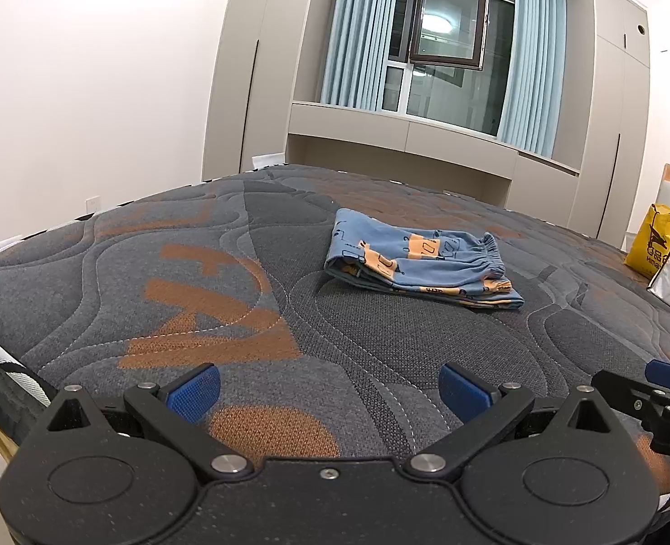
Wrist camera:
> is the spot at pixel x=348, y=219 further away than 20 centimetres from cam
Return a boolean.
True
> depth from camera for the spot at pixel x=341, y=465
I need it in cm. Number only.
5.8
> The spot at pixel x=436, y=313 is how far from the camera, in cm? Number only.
31.5
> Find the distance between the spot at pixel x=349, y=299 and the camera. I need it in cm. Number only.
31.9
